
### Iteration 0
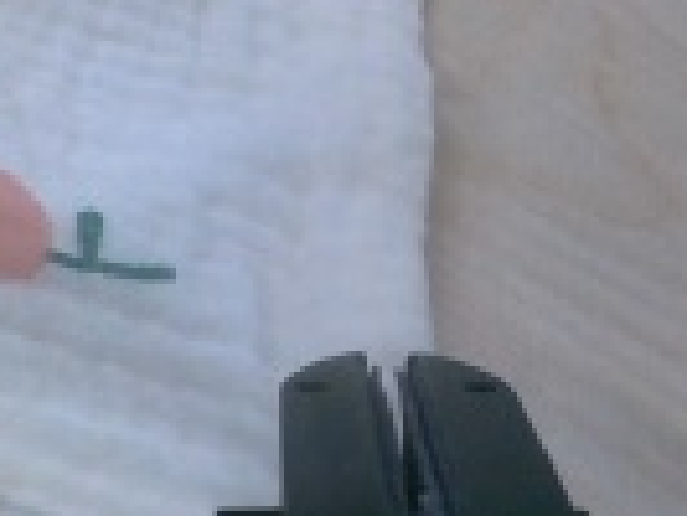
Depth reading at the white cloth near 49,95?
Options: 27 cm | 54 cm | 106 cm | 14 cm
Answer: 14 cm
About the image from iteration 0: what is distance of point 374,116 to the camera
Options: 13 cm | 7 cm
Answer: 13 cm
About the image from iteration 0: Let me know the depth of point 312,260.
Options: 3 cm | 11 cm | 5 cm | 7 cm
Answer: 11 cm

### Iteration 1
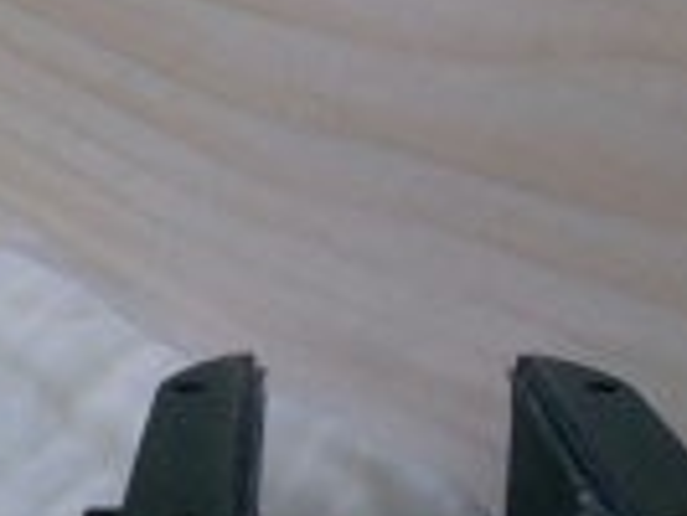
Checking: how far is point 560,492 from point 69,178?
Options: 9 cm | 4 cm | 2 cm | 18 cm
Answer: 9 cm

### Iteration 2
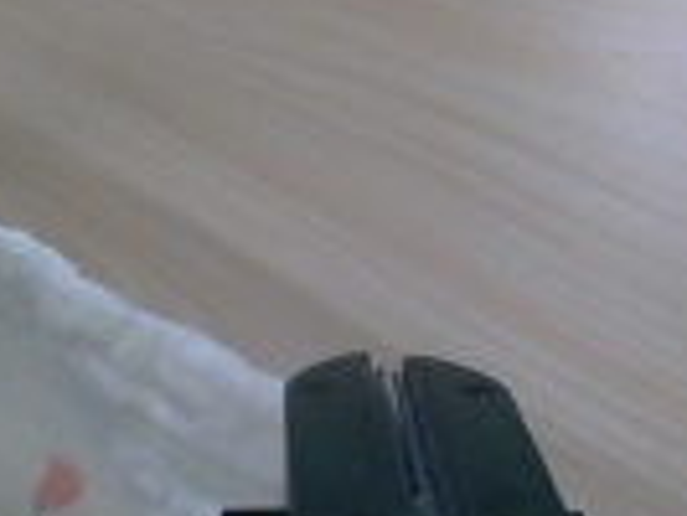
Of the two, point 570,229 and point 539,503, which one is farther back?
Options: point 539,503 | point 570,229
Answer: point 570,229
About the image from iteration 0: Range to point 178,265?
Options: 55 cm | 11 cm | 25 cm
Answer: 11 cm
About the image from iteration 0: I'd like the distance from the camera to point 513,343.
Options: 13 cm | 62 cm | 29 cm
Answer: 13 cm
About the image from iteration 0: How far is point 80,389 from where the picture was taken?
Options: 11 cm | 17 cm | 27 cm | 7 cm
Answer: 11 cm
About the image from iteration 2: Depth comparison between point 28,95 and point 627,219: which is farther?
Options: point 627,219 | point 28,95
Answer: point 28,95
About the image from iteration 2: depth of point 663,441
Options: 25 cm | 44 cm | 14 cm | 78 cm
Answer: 25 cm
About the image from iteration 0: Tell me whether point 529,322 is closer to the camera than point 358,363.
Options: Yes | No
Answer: No
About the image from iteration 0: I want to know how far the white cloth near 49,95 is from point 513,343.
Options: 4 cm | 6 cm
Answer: 6 cm
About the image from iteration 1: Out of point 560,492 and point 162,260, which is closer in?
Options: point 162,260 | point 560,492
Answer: point 560,492
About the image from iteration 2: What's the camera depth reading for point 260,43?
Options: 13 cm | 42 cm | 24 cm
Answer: 42 cm
